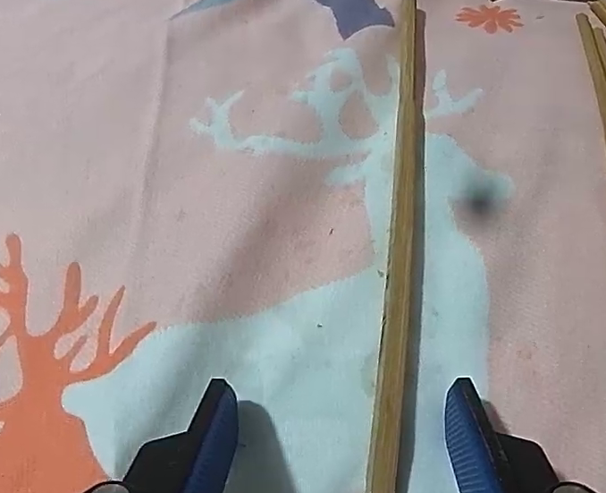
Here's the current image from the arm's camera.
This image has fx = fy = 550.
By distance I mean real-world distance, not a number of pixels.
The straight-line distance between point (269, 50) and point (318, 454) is 15.9 cm.
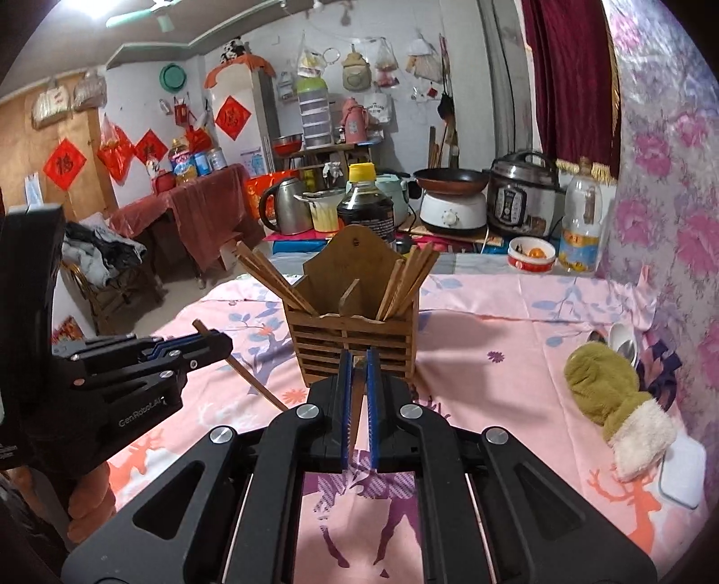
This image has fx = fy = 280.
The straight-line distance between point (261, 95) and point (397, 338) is 257.7 cm.
